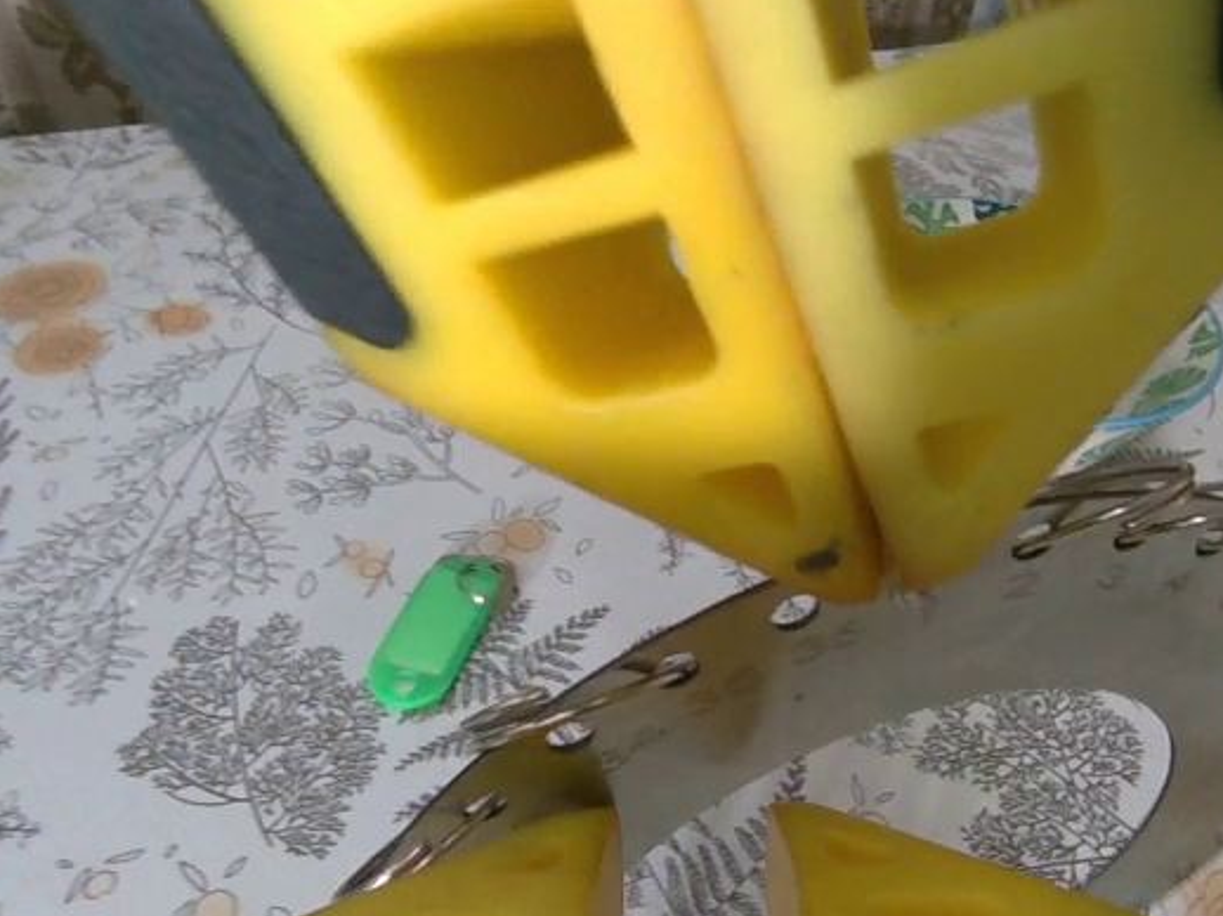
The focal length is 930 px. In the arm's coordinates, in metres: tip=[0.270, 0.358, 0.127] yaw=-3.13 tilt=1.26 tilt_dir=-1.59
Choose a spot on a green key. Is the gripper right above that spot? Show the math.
Green key: pixel (433, 636)
Where the gripper would land: (696, 851)
Offset right in the picture ≈ -0.056 m
Offset up in the picture ≈ 0.105 m
Picture right, in the arm's axes = (cos(yaw), sin(yaw)) = (cos(-3.13), sin(-3.13)) = (-1.000, -0.012)
Picture up, in the arm's axes = (-sin(yaw), cos(yaw)) = (0.012, -1.000)
Move = offset right × picture right + offset up × picture up = -0.056 × (-1.000, -0.012) + 0.105 × (0.012, -1.000) = (0.057, -0.104) m
New position = tip + move = (0.270, 0.358) + (0.057, -0.104) = (0.327, 0.254) m
Length of the move = √(0.057² + (-0.104)²) = 0.119 m
Lined up (within 0.02 m)? 0.119 ≥ 0.02, so no
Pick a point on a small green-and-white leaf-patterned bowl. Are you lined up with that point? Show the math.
Small green-and-white leaf-patterned bowl: pixel (1184, 376)
Where the gripper would land: (696, 851)
Offset right in the picture ≈ 0.154 m
Offset up in the picture ≈ 0.177 m
Picture right, in the arm's axes = (cos(yaw), sin(yaw)) = (cos(-3.13), sin(-3.13)) = (-1.000, -0.012)
Picture up, in the arm's axes = (-sin(yaw), cos(yaw)) = (0.012, -1.000)
Move = offset right × picture right + offset up × picture up = 0.154 × (-1.000, -0.012) + 0.177 × (0.012, -1.000) = (-0.152, -0.179) m
New position = tip + move = (0.270, 0.358) + (-0.152, -0.179) = (0.118, 0.179) m
Length of the move = √((-0.152)² + (-0.179)²) = 0.235 m
Lined up (within 0.02 m)? 0.235 ≥ 0.02, so no
